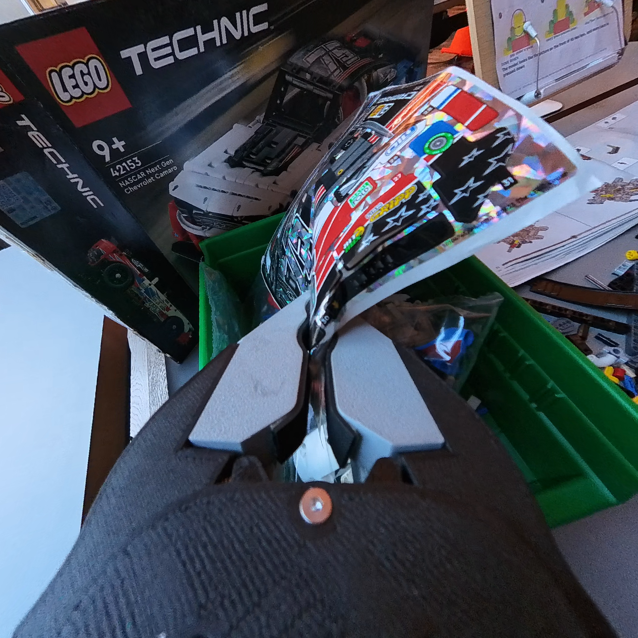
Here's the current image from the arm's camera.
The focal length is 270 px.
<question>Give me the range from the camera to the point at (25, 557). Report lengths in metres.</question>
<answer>0.152 m</answer>
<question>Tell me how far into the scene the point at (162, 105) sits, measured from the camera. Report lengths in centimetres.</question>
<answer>20.0 cm</answer>
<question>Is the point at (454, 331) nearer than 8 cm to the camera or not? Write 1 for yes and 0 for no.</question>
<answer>0</answer>
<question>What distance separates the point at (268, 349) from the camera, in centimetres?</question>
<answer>9.3 cm</answer>
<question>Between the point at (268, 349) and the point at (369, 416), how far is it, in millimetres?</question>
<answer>41 mm</answer>
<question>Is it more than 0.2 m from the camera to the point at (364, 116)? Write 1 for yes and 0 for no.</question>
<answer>0</answer>
